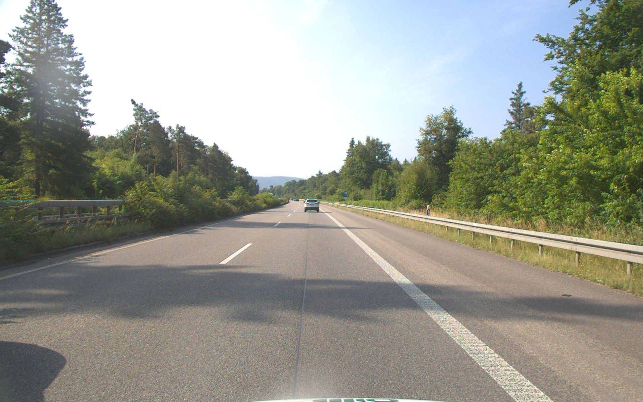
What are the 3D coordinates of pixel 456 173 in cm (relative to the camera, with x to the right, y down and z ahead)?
(720, -130, 2994)

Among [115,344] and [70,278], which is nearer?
[115,344]

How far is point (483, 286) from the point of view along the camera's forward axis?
9.59 metres

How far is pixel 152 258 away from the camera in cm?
1326

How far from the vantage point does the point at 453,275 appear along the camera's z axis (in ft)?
35.9

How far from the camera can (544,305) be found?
8.01 metres

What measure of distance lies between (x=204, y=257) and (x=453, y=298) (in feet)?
24.1

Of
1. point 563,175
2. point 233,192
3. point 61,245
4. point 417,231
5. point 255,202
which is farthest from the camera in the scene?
point 255,202

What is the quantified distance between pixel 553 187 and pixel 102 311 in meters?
15.7

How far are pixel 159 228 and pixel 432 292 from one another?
57.1 feet

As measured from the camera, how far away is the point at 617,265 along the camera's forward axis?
10.4 m

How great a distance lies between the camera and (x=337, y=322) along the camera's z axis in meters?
6.78

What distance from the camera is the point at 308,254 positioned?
14614 millimetres

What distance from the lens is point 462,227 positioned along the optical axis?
23697 mm

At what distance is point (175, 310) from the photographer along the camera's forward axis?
731 centimetres

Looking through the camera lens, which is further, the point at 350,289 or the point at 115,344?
the point at 350,289

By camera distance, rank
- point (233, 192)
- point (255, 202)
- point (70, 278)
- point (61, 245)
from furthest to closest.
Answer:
point (255, 202) → point (233, 192) → point (61, 245) → point (70, 278)

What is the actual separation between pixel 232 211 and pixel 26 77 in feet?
132

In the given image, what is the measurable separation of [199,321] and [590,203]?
14.3m

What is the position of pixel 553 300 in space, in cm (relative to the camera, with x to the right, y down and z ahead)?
(351, 152, 837)

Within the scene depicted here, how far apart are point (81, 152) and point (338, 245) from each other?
66.2 meters

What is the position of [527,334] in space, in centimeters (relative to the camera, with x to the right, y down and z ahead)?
(230, 149, 619)

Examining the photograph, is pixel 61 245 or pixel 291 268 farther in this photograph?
pixel 61 245
